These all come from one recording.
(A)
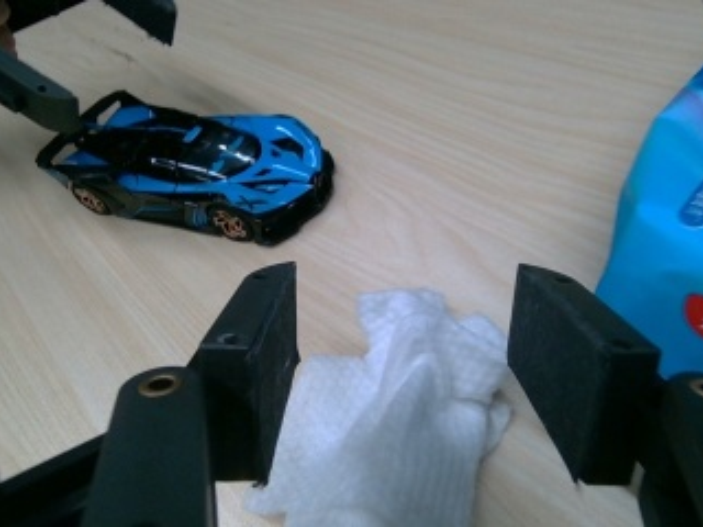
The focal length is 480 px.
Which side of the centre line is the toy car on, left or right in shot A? left
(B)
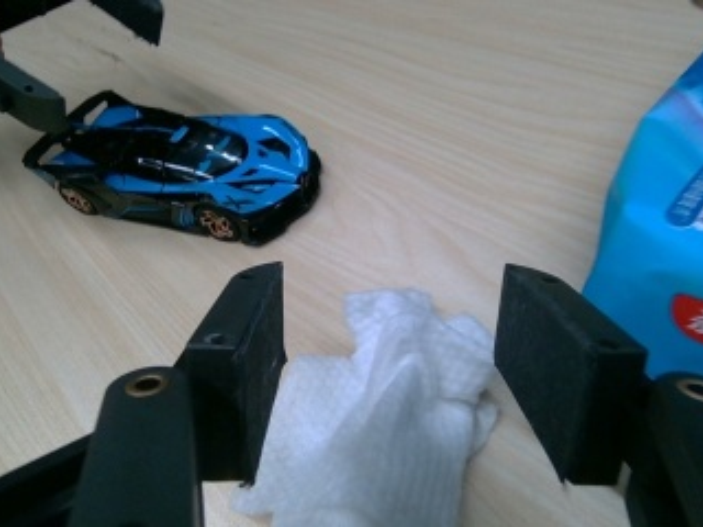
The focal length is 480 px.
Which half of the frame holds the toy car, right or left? left
